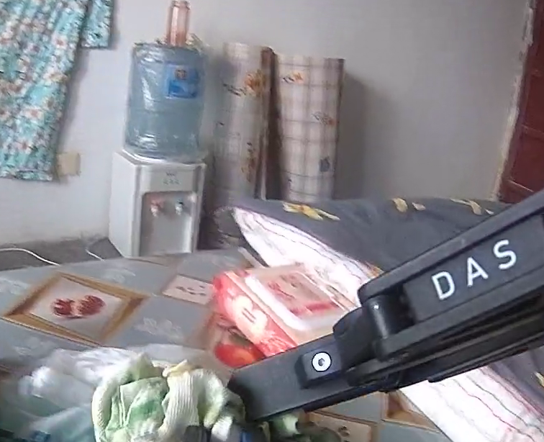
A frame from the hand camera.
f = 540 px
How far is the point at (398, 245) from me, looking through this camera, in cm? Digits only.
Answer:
82
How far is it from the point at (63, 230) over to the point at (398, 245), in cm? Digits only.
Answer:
151
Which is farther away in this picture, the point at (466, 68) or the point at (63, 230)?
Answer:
point at (466, 68)
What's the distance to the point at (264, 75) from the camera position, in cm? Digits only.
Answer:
198
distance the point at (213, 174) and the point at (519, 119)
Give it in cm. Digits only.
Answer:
198
